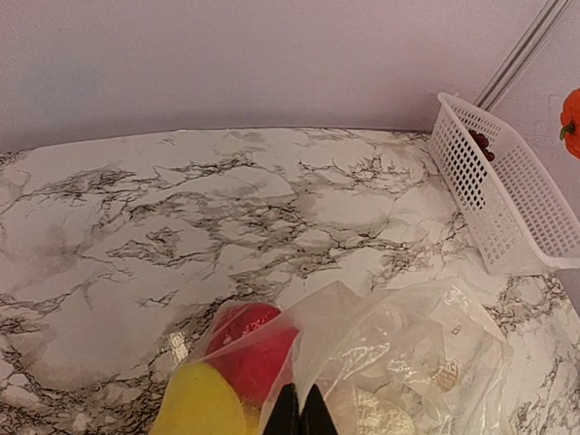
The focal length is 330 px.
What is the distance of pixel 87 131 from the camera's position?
34.0 centimetres

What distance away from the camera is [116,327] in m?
0.228

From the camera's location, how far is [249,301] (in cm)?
28.3

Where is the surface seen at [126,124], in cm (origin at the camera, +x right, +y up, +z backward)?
(-20.2, 11.6, -36.2)

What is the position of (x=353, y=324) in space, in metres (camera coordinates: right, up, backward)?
(0.060, -0.102, -0.298)

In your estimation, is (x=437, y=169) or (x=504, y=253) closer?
(x=504, y=253)

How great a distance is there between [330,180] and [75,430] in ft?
1.259

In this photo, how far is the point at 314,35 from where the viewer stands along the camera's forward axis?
37.1cm

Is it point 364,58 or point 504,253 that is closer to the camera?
point 504,253

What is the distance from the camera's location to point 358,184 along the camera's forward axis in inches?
16.98

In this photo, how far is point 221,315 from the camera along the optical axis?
267 millimetres

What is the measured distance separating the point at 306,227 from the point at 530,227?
0.475 metres

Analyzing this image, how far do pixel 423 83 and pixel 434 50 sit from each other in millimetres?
72

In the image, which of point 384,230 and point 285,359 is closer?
point 285,359

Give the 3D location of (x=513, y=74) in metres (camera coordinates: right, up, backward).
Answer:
(0.476, 0.312, -0.545)

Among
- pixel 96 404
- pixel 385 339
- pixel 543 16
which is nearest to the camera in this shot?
pixel 96 404

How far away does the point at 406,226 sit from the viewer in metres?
0.415

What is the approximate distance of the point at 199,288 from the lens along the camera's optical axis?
274mm

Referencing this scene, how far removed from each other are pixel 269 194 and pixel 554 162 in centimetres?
58.4

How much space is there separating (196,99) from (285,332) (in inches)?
12.14

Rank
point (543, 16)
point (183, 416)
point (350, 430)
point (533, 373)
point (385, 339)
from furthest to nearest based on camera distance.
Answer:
point (543, 16)
point (533, 373)
point (385, 339)
point (350, 430)
point (183, 416)

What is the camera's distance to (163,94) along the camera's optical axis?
0.357 m
